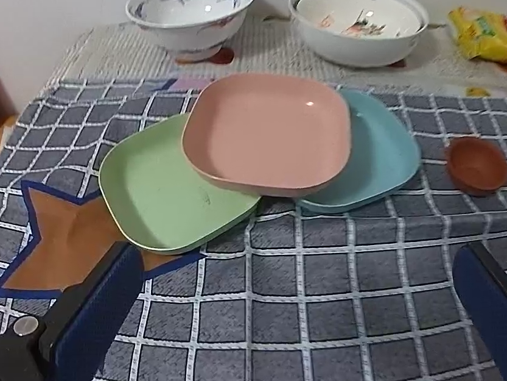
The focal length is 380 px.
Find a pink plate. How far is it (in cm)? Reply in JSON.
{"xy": [256, 134], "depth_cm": 35.1}
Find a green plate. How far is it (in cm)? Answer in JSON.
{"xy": [165, 208], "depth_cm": 32.1}
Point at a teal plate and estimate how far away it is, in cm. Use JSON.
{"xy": [384, 156], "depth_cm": 37.5}
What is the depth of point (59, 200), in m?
0.297
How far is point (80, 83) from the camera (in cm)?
44.1
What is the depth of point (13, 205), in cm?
28.2
